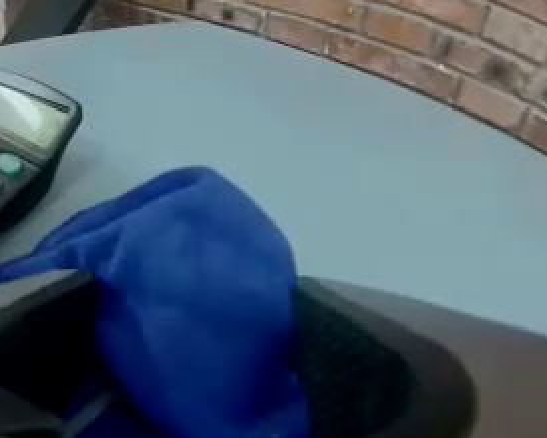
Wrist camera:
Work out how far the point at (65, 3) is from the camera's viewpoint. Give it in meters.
approx. 0.44m

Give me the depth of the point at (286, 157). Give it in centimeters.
approx. 25cm

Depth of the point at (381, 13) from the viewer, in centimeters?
approx. 43cm

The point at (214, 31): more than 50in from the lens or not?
no

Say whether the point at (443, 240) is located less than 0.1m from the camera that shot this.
no

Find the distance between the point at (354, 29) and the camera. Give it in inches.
approx. 18in

